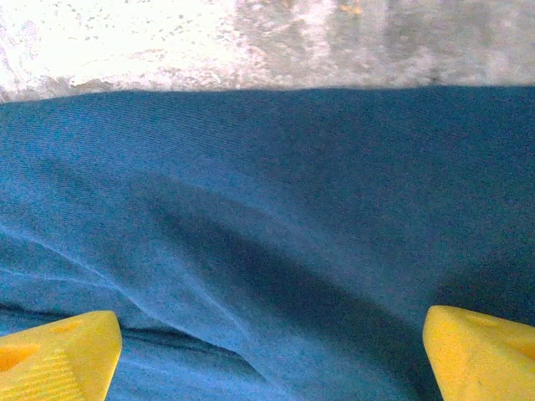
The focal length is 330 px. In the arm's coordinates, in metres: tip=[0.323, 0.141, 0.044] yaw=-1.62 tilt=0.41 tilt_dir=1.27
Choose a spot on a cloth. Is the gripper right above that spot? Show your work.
Cloth: pixel (270, 238)
Where the gripper would land: (289, 295)
Offset right in the picture ≈ -0.008 m
Offset up in the picture ≈ 0.017 m
Picture right, in the arm's axes = (cos(yaw), sin(yaw)) = (cos(-1.62), sin(-1.62)) = (-0.049, -0.999)
Picture up, in the arm's axes = (-sin(yaw), cos(yaw)) = (0.999, -0.049)
Move = offset right × picture right + offset up × picture up = -0.008 × (-0.049, -0.999) + 0.017 × (0.999, -0.049) = (0.017, 0.007) m
New position = tip + move = (0.323, 0.141) + (0.017, 0.007) = (0.340, 0.148) m
Length of the move = √(0.017² + 0.007²) = 0.018 m
Lined up (within 0.02 m)? 0.018 < 0.02, so yes
